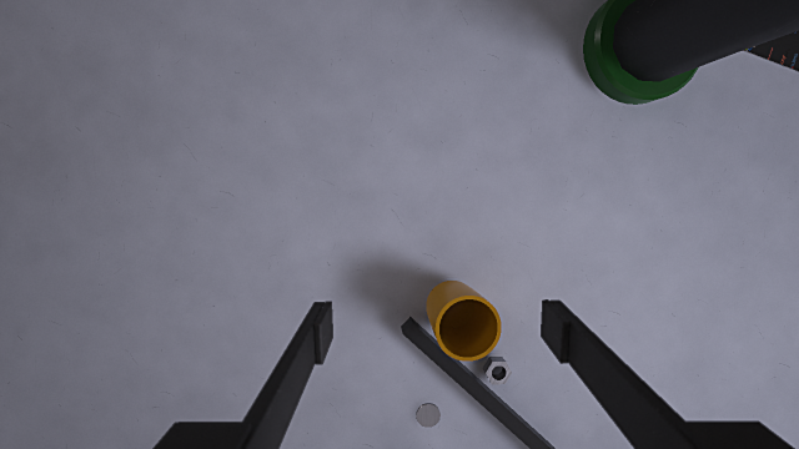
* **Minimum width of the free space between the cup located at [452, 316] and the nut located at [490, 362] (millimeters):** 33
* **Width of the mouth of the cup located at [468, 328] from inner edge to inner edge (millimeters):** 41
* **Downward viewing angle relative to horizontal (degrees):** 84
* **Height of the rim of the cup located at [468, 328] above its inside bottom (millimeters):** 56
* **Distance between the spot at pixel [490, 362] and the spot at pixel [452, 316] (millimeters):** 49
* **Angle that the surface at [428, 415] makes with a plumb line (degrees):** 90
